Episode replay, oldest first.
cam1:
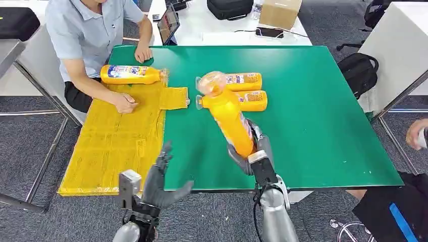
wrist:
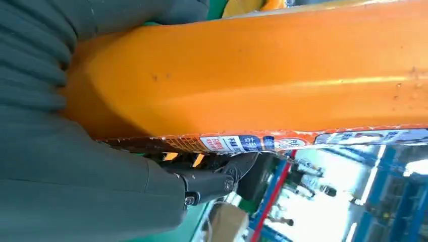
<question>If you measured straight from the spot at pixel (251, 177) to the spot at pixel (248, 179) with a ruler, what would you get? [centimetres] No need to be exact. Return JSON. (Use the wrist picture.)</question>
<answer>{"value_cm": 2}</answer>
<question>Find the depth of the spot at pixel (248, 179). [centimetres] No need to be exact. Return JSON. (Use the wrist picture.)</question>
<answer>{"value_cm": 110}</answer>
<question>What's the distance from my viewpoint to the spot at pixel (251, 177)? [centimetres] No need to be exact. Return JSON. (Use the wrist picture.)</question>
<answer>{"value_cm": 110}</answer>
